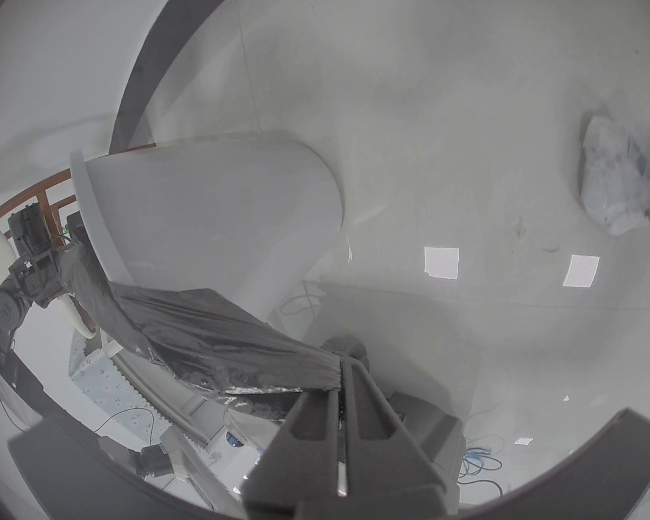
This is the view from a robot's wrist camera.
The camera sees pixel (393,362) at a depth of 34cm.
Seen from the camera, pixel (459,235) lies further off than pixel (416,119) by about 3cm.
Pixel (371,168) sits 21cm from the camera.
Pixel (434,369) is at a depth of 30cm.
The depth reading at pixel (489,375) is 25cm.
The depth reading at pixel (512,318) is 20cm.
